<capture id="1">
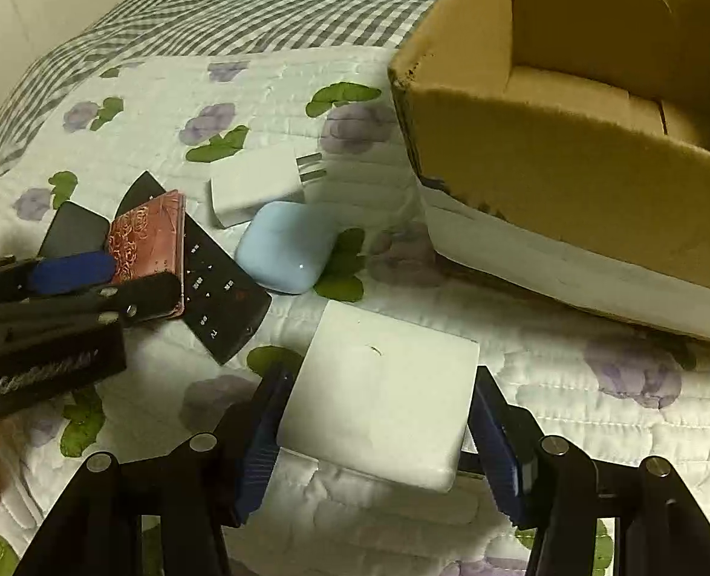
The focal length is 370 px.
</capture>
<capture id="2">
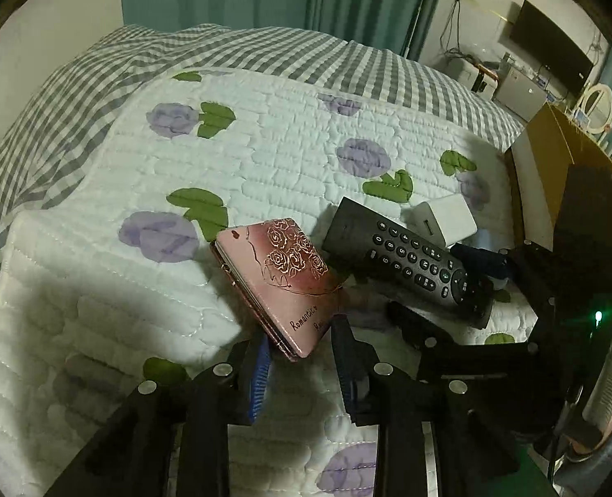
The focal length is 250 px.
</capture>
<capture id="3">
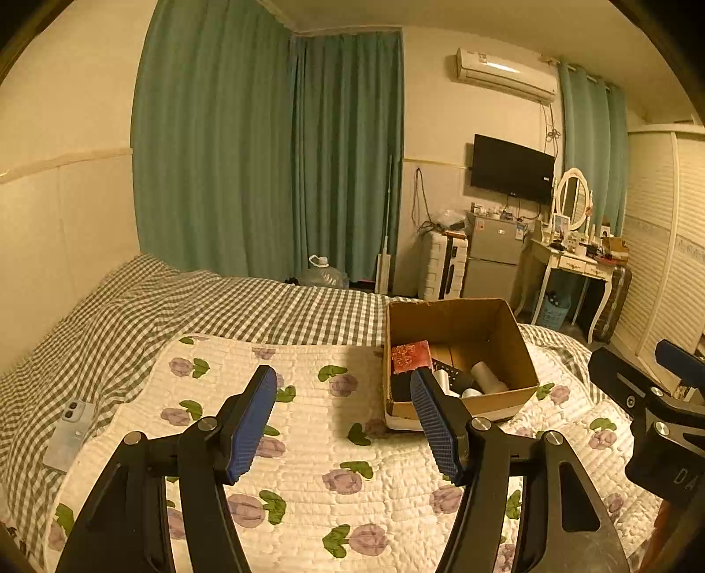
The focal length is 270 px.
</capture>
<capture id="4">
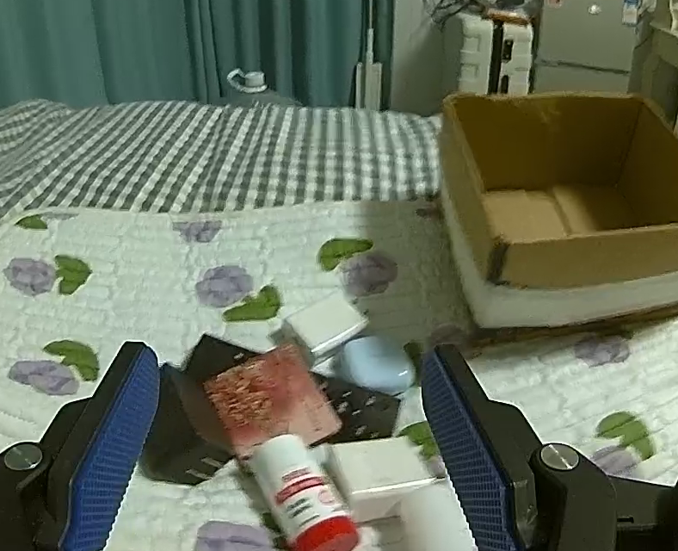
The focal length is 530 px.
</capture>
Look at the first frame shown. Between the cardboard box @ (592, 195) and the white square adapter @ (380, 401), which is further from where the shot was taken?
The white square adapter lies farther out.
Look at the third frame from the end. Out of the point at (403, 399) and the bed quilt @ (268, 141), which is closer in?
The point at (403, 399) is the nearer one.
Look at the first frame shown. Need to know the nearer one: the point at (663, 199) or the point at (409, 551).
That's the point at (663, 199).
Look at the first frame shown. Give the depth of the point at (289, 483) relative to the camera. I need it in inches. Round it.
The point at (289, 483) sits about 5 inches away.
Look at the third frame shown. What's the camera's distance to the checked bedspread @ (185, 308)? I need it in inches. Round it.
Its depth is about 22 inches.
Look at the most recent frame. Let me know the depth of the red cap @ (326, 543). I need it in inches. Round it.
Depth: 10 inches.
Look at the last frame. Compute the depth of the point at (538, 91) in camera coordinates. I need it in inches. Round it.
Close to 69 inches.
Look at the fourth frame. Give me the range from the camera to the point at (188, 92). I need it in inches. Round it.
Roughly 89 inches from the viewpoint.
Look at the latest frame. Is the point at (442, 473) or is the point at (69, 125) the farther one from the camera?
The point at (69, 125) sits farther back.
